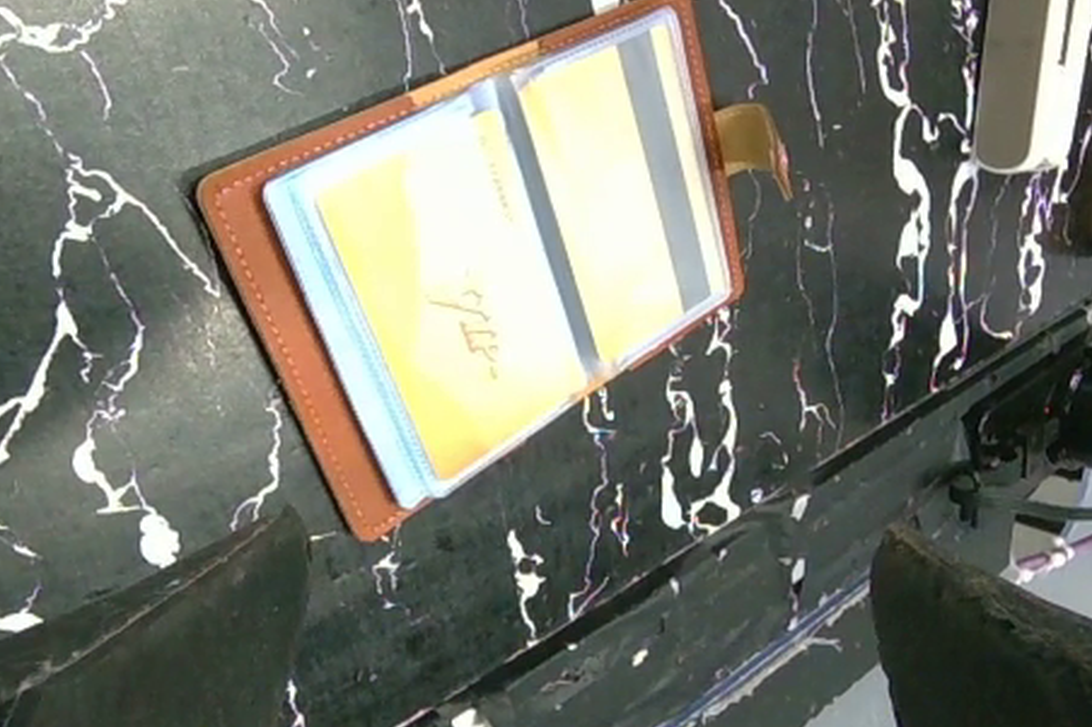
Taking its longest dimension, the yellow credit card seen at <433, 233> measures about 3.4 in.
